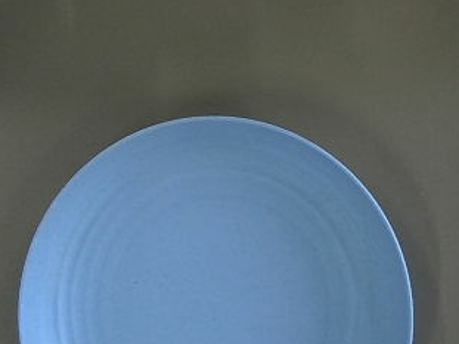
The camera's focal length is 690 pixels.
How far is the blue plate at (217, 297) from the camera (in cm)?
39.4
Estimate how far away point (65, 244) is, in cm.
40.7
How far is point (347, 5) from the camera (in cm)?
41.9
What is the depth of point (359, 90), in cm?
41.6
